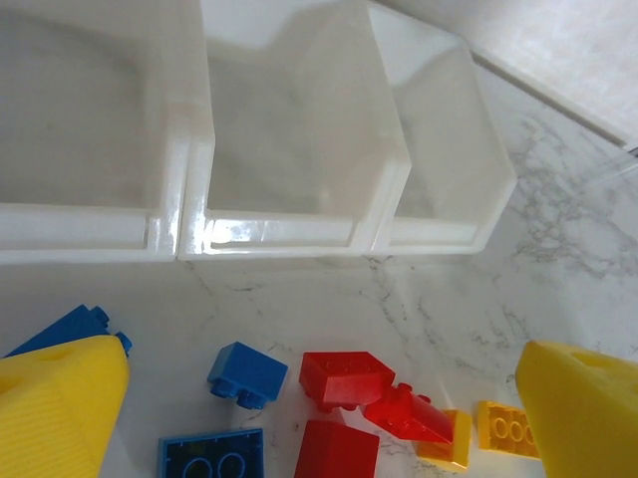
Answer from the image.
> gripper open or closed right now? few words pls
Open, fingers wide apart
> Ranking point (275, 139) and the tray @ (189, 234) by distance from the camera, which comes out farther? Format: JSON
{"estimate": "point (275, 139)"}
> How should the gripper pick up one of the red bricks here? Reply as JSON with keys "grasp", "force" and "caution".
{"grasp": "pinch across two opposite flat sides", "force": "light to moderate", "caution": "avoid knocking the neighbouring bricks"}
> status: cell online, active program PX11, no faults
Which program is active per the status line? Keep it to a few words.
Program PX11
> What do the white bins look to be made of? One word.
Plastic
